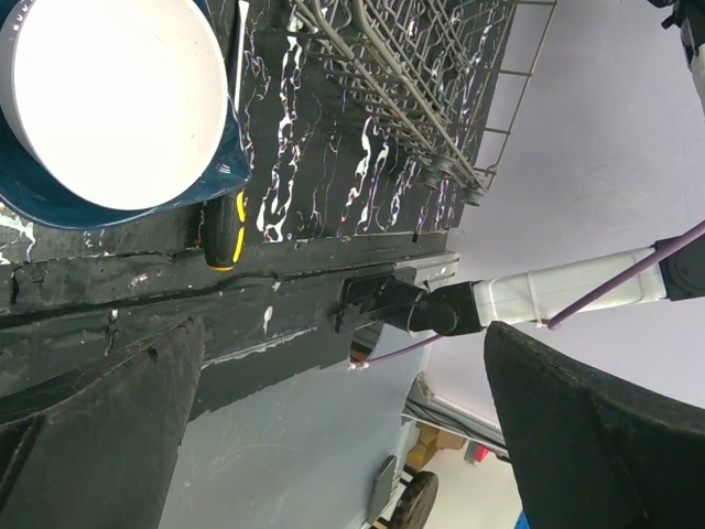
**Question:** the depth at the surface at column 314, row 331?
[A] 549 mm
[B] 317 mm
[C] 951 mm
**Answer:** [A]

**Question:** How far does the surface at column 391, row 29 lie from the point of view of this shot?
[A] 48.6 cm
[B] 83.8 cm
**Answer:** [A]

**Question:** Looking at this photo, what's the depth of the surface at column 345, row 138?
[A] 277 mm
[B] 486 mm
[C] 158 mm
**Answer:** [B]

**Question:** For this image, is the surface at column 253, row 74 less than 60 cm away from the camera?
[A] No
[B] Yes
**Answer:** [B]

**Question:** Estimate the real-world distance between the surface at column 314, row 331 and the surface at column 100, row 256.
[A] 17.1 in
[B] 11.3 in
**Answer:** [B]

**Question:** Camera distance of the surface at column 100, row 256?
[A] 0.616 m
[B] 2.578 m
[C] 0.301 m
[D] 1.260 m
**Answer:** [C]

